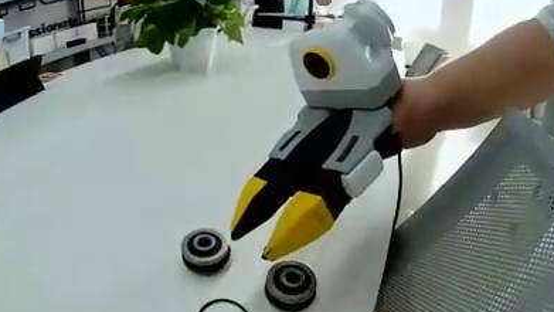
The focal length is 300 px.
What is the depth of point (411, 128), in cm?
22.3
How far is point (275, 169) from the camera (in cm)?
22.7
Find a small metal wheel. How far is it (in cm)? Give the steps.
Pixel: (289, 280)
Edges: (265, 286), (316, 286)
Apparent span = 316 - 265 = 51 px
Physical span ≈ 4.2 cm
Distance from the camera = focal length · physical span / apparent span = 300 · 4.2 / 51 = 24.7 cm
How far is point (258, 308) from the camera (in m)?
0.23
